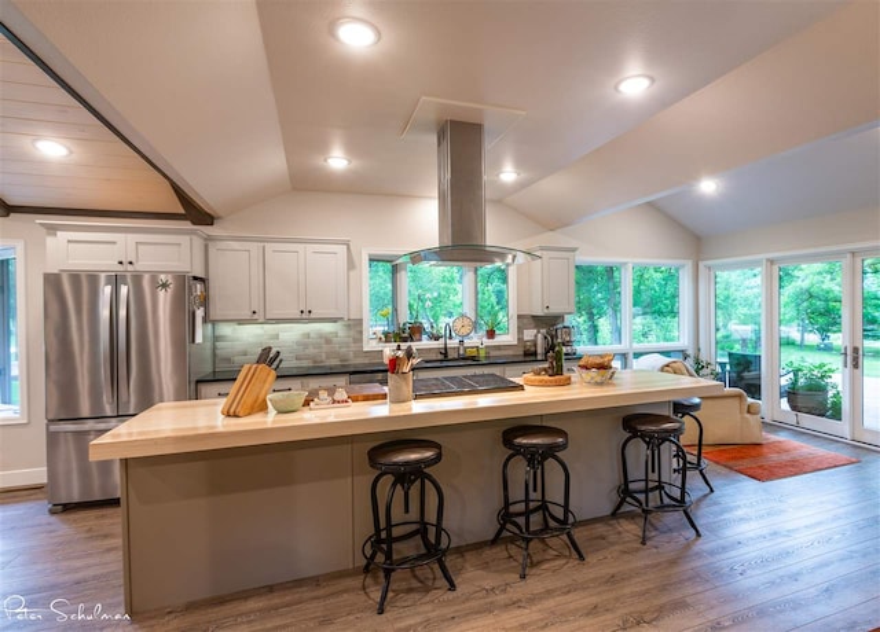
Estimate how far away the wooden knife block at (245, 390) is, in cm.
229.1
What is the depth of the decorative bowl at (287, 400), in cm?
229.5
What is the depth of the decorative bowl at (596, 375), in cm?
299.6
